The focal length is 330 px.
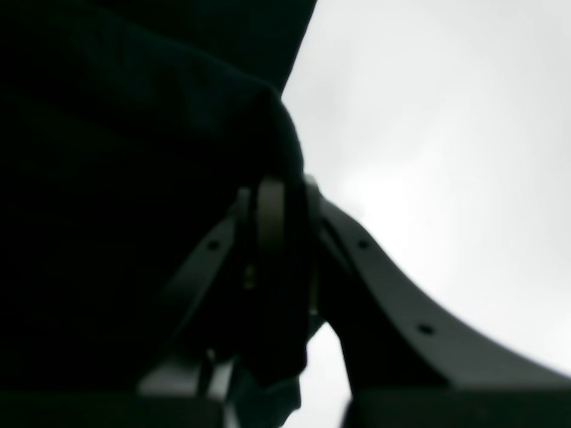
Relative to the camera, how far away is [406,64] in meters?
0.21

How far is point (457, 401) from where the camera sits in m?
0.04

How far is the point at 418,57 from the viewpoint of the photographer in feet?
0.69

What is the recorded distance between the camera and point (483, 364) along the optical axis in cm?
4.9
